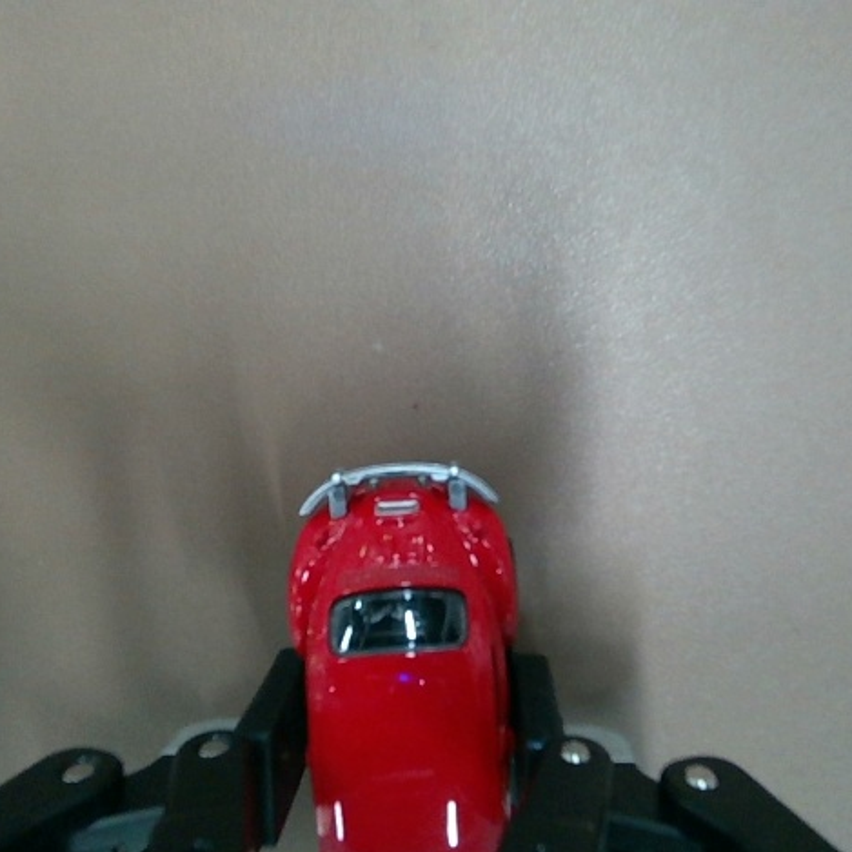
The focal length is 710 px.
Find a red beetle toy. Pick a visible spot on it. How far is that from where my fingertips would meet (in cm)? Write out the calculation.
Where the fingertips would meet: pixel (417, 694), depth ~ 16.4 cm
Red beetle toy: pixel (400, 573), depth ~ 12.8 cm
Forward = object depth - fingertip depth = 12.8 - 16.4 = -3.6 cm
Right of the fingertips ~ -0.1 cm
Down from the fingertips ~ -3.5 cm
Total distance = sqrt(forward**2 + right**2 + down**2) = sqrt((-3.6)**2 + (-0.1)**2 + (-3.5)**2) = 5.0 cm
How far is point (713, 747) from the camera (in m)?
0.159
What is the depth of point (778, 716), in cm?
15.8
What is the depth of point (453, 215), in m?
0.143
